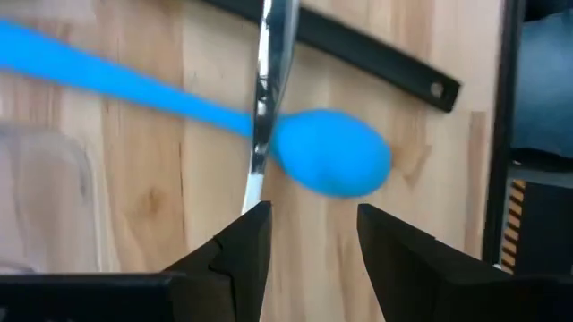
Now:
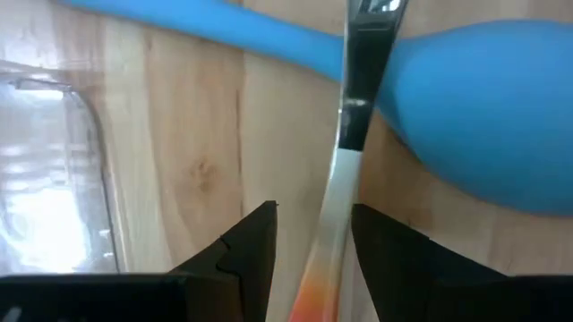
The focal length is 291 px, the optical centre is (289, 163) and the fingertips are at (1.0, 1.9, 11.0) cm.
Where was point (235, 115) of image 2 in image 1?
[178, 161]
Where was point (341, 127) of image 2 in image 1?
[252, 162]
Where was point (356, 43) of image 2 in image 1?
[256, 118]
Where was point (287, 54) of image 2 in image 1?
[217, 122]
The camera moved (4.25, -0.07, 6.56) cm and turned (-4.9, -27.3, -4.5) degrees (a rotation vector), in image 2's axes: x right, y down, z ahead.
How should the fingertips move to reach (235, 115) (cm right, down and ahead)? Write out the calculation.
In image 1: (178, 161)
Lens distortion: small
Corrected for the turn = (178, 161) rotated by (4.9, 27.3, 4.5) degrees = (323, 134)
Disparity in x = 323 - 235 = 88 px
Pixels from centre = 323 - 289 = 34 px
Depth = (focal length × move right - pixels from centre × move ahead) / disparity = (291 × 4.25 - 34 × 6.56) / 88 = (1236.75 - 223.04) / 88 = 1013.71 / 88 = 11.5 cm
Right of the camera = (x - centre x) × depth / focal length = (235 - 289) × 11.5 / 291 = -2.1 cm
Down from the camera = (y - centre y) × depth / focal length = (115 - 163) × 11.5 / 291 = -1.9 cm
From the fingertips = (right, down, depth) - fingertips = (-2.1, -1.9, 11.5) - (1.0, 1.9, 11.0) = (-3.1, -3.8, 0.5) cm
Between the fingers? no
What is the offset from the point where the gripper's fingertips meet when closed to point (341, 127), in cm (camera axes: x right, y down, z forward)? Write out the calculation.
In image 1: (252, 162)
Lens distortion: small
Corrected for the turn = (252, 162) rotated by (4.9, 27.3, 4.5) degrees = (397, 139)
Disparity in x = 397 - 341 = 56 px
Pixels from centre = 397 - 289 = 108 px
Depth = (focal length × move right - pixels from centre × move ahead) / disparity = (291 × 4.25 - 108 × 6.56) / 56 = (1236.75 - 708.48) / 56 = 528.27 / 56 = 9.4 cm
Right of the camera = (x - centre x) × depth / focal length = (341 - 289) × 9.4 / 291 = 1.7 cm
Down from the camera = (y - centre y) × depth / focal length = (127 - 163) × 9.4 / 291 = -1.2 cm
From the fingertips = (right, down, depth) - fingertips = (1.7, -1.2, 9.4) - (1.0, 1.9, 11.0) = (0.7, -3.1, -1.6) cm
Between the fingers? no
